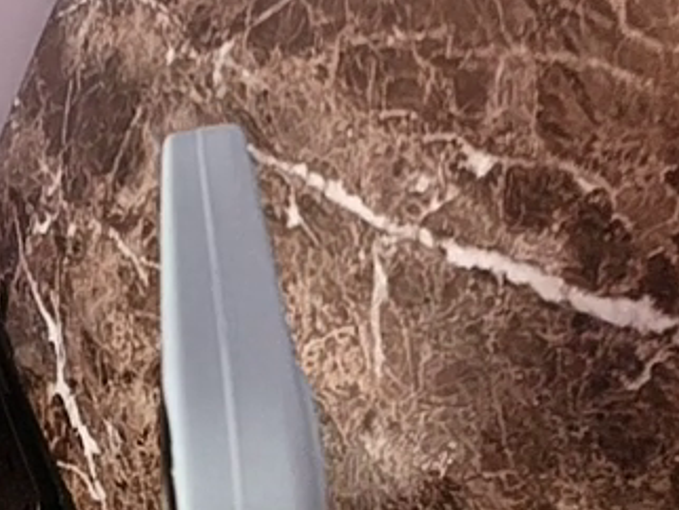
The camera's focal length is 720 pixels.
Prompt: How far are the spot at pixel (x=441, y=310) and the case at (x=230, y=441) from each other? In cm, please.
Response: Approximately 13.7 centimeters.

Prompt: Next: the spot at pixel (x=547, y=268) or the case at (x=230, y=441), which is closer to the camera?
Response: The case at (x=230, y=441).

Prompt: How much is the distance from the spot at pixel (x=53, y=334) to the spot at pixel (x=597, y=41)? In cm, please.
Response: Approximately 28.7 centimeters.

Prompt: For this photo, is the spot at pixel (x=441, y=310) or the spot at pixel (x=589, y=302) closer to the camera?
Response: The spot at pixel (x=589, y=302).

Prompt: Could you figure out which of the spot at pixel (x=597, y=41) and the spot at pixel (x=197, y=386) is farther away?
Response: The spot at pixel (x=597, y=41).

